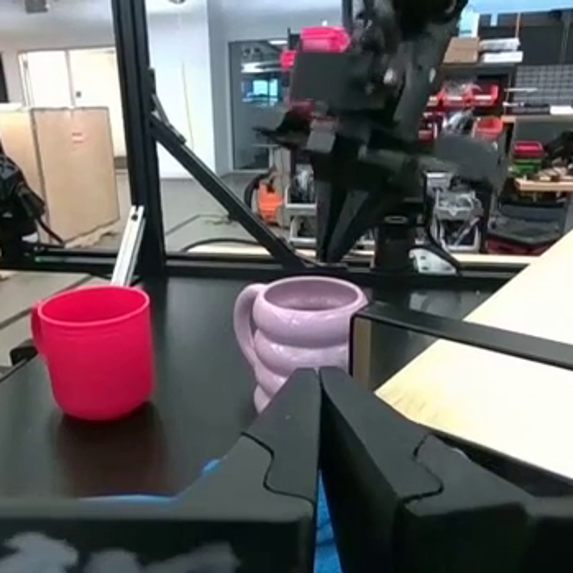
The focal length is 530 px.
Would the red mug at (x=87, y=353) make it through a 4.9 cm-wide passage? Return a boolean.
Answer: False
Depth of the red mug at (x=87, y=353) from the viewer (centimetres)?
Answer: 40.0
